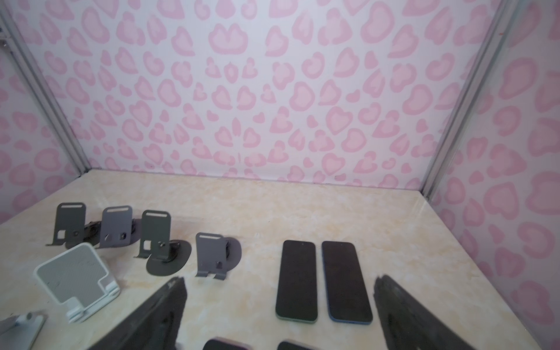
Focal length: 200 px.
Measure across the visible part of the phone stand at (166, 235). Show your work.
Physical size ≈ 12.4 cm
Endpoints: (159, 275), (170, 214)
Size in pixels = √((170 − 159)² + (275 − 214)²) = 62 px
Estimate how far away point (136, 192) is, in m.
0.595
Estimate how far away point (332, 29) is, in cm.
46.2
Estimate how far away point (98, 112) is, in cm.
63.2
